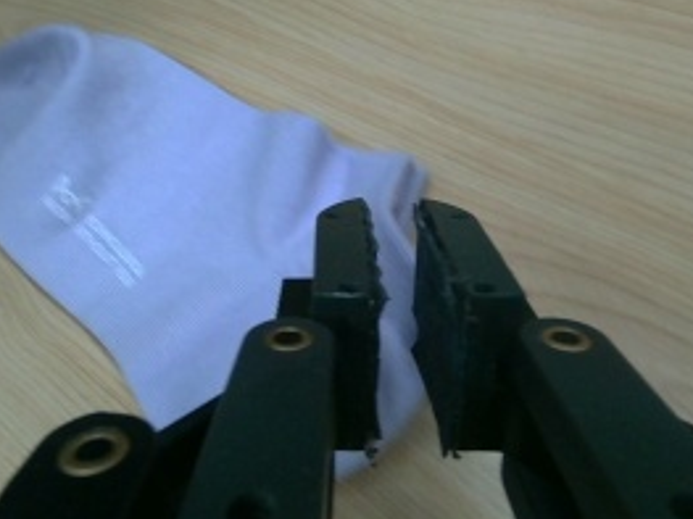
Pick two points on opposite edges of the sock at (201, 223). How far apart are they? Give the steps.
Real size ≈ 8.9 cm
Endpoints: (131, 388), (250, 109)
Apparent size = √((250 - 131)² + (388 - 109)²) = 303 px
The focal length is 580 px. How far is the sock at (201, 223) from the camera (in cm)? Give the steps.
Depth = focal length · real size / apparent size = 580 · 8.9 / 303 = 17.0 cm
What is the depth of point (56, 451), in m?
0.056
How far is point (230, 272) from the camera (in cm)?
15.5
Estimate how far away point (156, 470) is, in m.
0.056
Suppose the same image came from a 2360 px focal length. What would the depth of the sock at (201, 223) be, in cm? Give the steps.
Depth = focal length · real size / apparent size = 2360 · 8.9 / 303 = 69.3 cm
